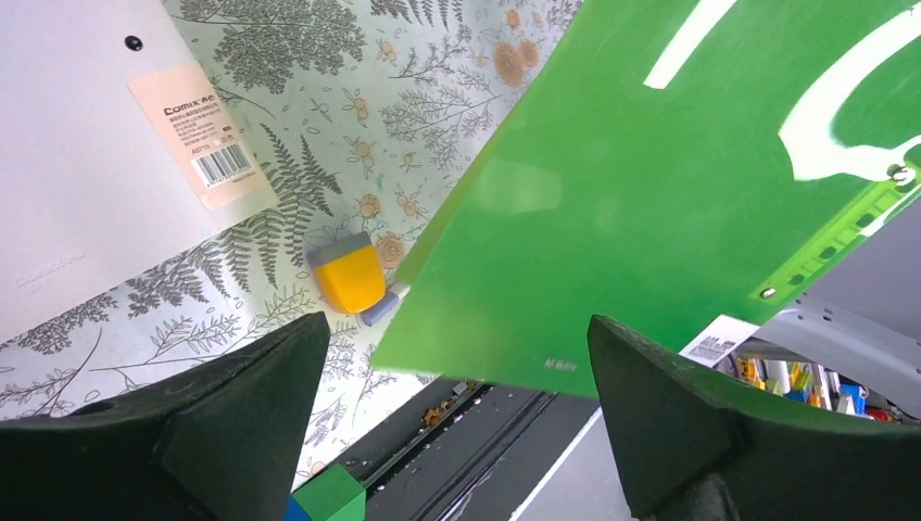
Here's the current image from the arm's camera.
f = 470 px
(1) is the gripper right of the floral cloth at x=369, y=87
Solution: Yes.
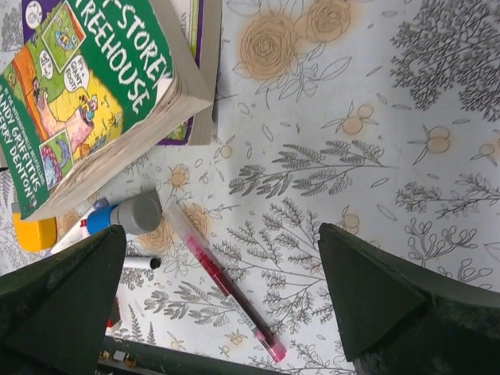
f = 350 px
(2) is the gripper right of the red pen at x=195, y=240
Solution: Yes.
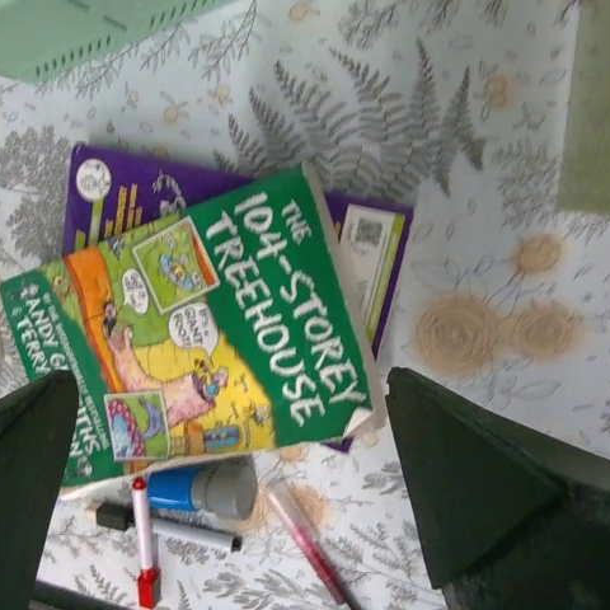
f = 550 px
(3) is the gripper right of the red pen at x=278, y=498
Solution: No.
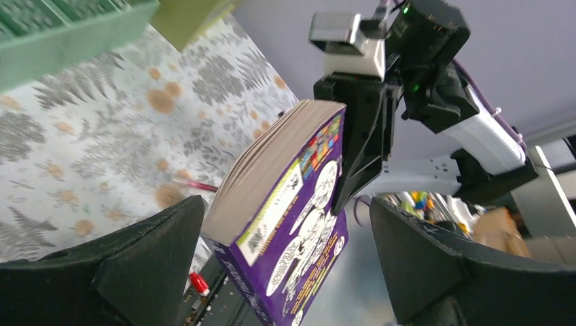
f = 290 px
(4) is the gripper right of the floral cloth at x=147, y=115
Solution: Yes.
